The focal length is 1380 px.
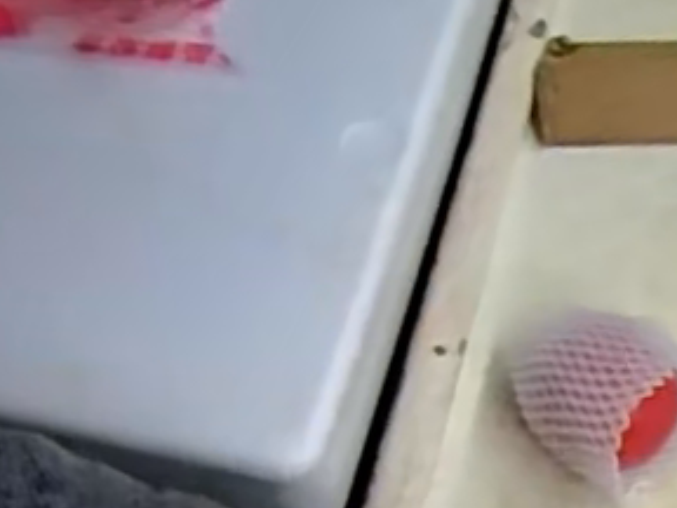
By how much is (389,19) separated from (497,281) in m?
0.149

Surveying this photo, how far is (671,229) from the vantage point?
731 millimetres

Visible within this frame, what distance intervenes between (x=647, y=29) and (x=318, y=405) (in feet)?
1.087

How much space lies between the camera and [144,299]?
686 mm

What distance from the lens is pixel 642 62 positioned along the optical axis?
0.790 m

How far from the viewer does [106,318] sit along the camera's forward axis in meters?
0.690

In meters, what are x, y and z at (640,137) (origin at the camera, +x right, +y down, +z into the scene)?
(0.170, -0.066, 0.766)

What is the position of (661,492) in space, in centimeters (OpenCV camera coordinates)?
(15.2, 11.2, 63.8)

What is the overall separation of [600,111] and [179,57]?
9.19 inches

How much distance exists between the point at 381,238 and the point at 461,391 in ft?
0.275

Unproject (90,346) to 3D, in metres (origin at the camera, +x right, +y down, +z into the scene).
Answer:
(-0.118, 0.045, 0.686)

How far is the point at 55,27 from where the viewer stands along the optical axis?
0.744 meters

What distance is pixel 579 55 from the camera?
0.788m

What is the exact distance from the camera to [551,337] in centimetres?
65.6

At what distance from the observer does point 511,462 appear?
65.1 cm

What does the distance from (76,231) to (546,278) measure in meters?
0.241

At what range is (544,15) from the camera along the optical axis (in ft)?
2.613
